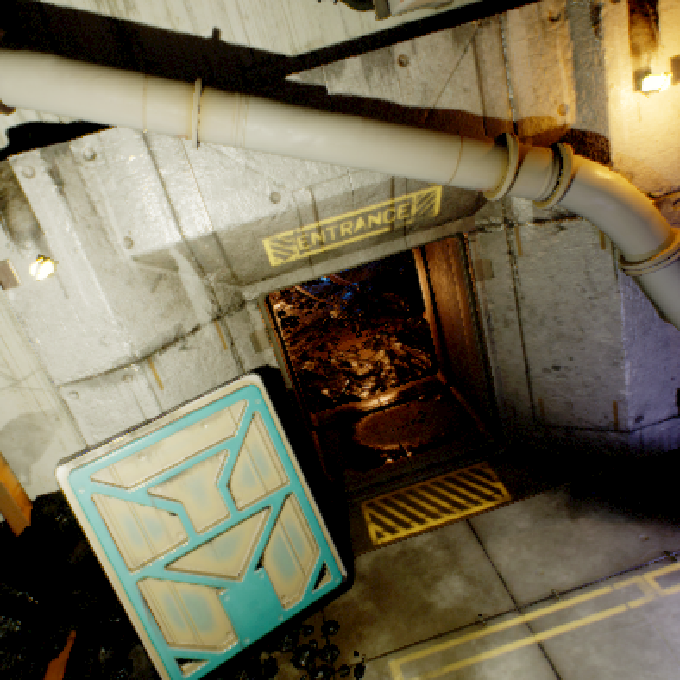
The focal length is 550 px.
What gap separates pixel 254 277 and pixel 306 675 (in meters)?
3.17

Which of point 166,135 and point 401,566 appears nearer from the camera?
point 166,135

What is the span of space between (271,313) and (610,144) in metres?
3.84

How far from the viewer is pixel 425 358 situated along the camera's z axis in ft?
26.2

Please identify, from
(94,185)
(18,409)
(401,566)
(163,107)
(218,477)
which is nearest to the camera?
(163,107)

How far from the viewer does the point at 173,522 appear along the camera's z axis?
4150 mm

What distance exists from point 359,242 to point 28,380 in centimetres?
296

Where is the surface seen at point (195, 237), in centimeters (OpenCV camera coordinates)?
(-105, -75, 403)

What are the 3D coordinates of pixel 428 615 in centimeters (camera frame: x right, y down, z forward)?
(71, 220, 439)

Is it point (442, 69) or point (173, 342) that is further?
point (173, 342)

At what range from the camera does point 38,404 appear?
4.57 meters

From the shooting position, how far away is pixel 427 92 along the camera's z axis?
12.9 ft

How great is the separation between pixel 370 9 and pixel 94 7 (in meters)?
1.87

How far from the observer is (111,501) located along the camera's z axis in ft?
13.0

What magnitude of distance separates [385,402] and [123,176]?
176 inches

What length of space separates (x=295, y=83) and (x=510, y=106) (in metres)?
1.57

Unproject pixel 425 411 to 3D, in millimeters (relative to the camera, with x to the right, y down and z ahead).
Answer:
(1063, 896, 6907)

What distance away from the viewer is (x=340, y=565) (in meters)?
4.73

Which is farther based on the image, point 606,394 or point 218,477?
point 606,394

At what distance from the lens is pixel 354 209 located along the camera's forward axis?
4.30 metres

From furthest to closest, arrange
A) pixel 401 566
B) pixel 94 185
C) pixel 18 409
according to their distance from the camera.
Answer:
pixel 401 566 → pixel 18 409 → pixel 94 185

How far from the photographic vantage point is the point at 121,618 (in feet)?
16.5

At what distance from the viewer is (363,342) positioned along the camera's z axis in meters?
9.00
